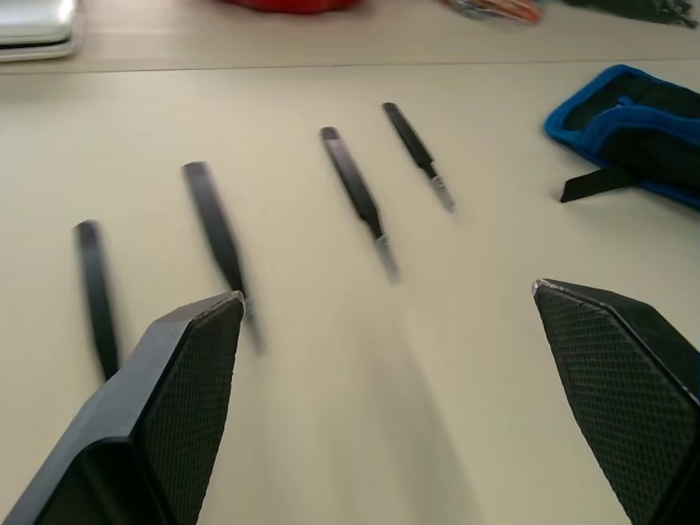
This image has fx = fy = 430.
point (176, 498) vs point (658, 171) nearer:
point (176, 498)
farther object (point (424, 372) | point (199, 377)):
point (424, 372)
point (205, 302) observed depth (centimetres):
9
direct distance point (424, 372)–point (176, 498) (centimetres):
11
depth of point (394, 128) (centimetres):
27
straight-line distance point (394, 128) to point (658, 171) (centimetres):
16
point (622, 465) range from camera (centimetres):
7
